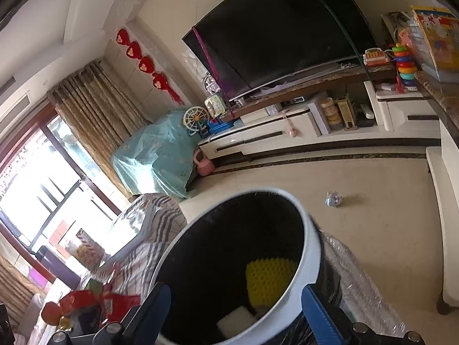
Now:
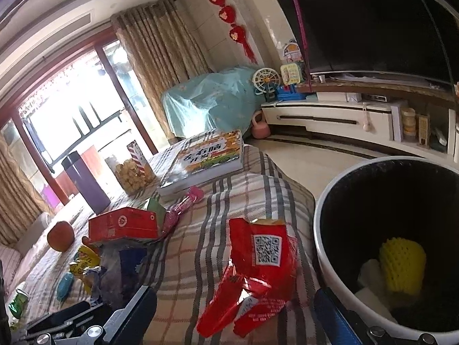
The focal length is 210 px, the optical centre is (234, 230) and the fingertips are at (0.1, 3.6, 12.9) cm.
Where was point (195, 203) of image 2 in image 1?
[117, 275]
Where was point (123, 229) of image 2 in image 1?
[74, 304]
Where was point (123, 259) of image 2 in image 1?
[81, 320]
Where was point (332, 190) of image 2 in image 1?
[172, 251]
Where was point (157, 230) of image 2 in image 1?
[95, 300]
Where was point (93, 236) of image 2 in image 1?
[63, 310]
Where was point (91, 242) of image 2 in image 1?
[64, 314]
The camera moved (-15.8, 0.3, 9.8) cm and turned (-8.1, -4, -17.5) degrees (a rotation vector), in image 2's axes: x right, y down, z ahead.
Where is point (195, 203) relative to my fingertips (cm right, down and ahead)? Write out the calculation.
Same point in image 1: (117, 275)
Lens distortion: too large to triangulate
Depth by eye ~ 28.3 cm
Right of the camera = (x - centre x) * depth / focal length = (195 - 234) * 28.3 / 210 = -5.3 cm
Down from the camera = (y - centre y) * depth / focal length = (203 - 230) * 28.3 / 210 = -3.6 cm
Offset = (right, down, depth) - fingertips = (-5.3, -3.6, 28.3) - (0.1, 3.6, 12.9) = (-5.4, -7.2, 15.4) cm
If I closed now, would that point be between the fingertips? no
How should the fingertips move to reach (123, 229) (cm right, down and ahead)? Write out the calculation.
Same point in image 1: (74, 304)
Lens distortion: too large to triangulate
Depth by eye ~ 18.8 cm
Right of the camera ~ -11.0 cm
Down from the camera ~ 0.0 cm
Offset = (right, down, depth) - fingertips = (-11.0, 0.0, 18.8) - (0.1, 3.6, 12.9) = (-11.1, -3.6, 5.9) cm
If I closed now, would that point be between the fingertips? no
